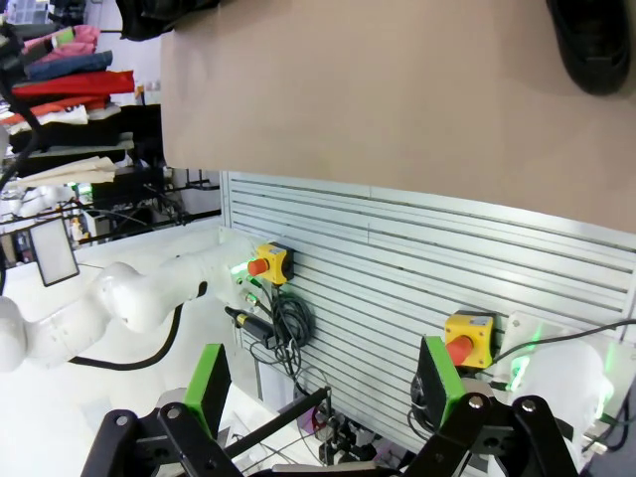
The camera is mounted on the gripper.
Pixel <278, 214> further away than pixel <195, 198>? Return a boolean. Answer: false
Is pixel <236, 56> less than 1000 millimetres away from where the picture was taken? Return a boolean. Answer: true
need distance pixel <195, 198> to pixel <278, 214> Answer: 2134 millimetres
